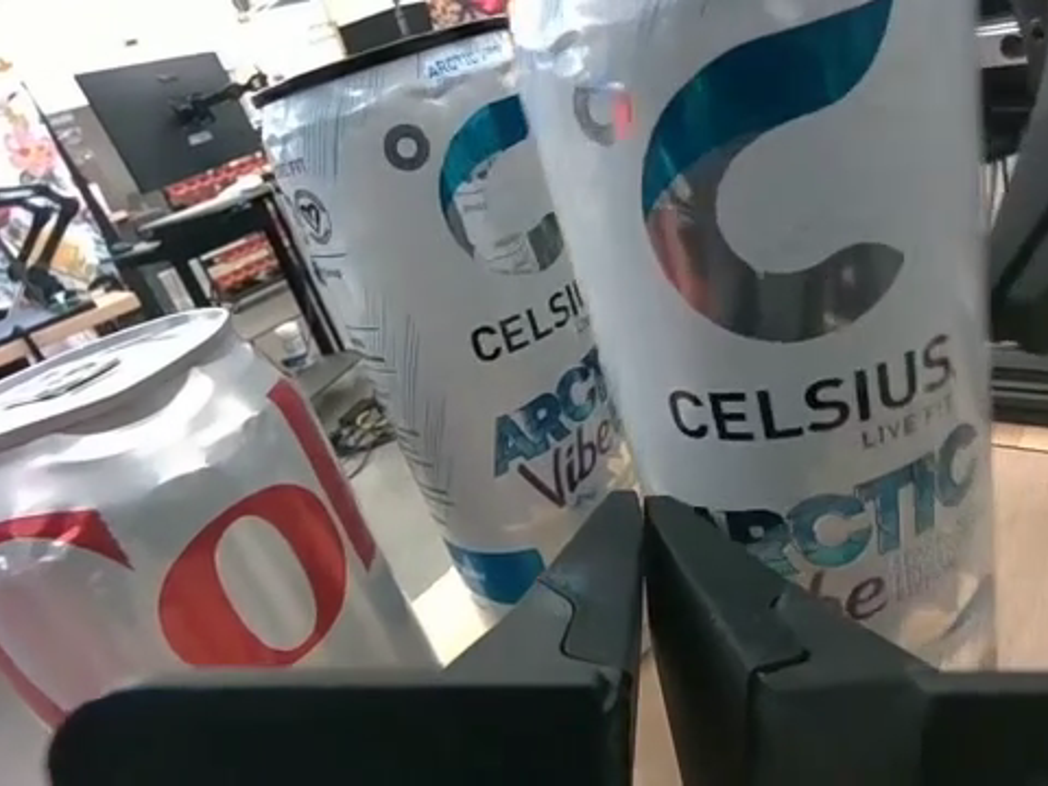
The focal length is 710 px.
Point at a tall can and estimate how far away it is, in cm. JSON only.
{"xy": [754, 123], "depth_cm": 7.8}
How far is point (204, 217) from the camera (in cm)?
275.6
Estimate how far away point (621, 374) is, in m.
0.106
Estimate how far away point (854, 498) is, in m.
0.099
